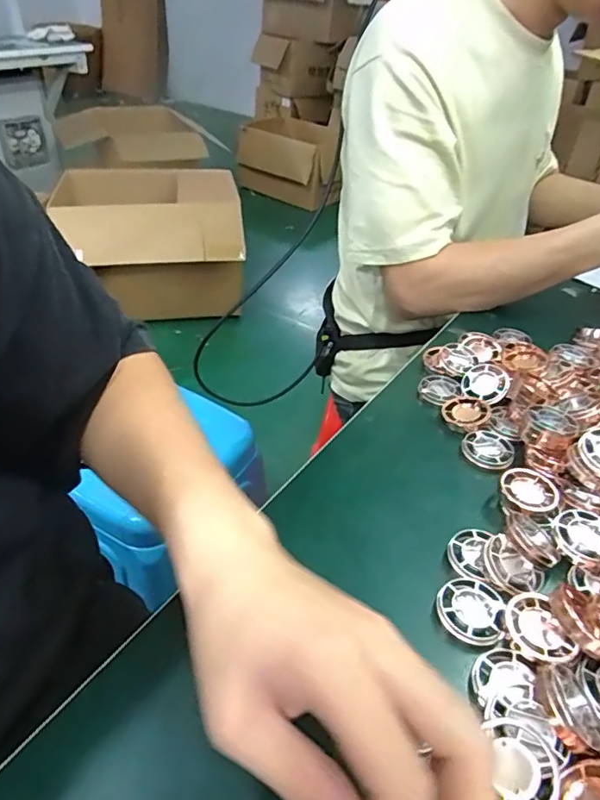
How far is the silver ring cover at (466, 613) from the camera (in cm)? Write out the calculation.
Endpoints: (434, 608), (505, 608)
Real span ≈ 4.1 cm
Apparent span = 505 - 434 = 71 px
Focal length ≈ 520 px
Distance from the camera = focal length × real span / apparent span = 520 × 4.1 / 71 = 30.0 cm
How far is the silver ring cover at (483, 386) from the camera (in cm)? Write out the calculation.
Endpoints: (464, 374), (508, 392)
Real span ≈ 4.3 cm
Apparent span = √((508 - 464)² + (392 - 374)²) = 48 px
Distance from the camera = focal length × real span / apparent span = 520 × 4.3 / 48 = 46.6 cm
